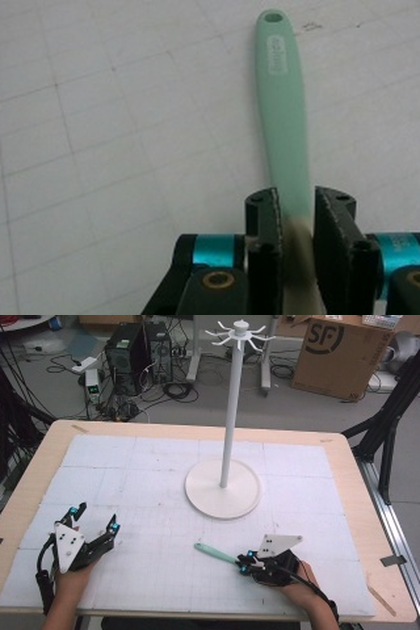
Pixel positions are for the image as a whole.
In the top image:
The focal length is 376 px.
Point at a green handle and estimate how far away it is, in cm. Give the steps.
Location: (281, 112)
Endpoints: (260, 121), (304, 117)
Span in the image = √((304 - 260)² + (121 - 117)²) = 44 px
Physical span ≈ 1.6 cm
Distance = focal length · physical span / span in the image = 376 · 1.6 / 44 = 13.7 cm
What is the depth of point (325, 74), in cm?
15.2
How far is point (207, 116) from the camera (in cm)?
14.1
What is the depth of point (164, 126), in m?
0.138
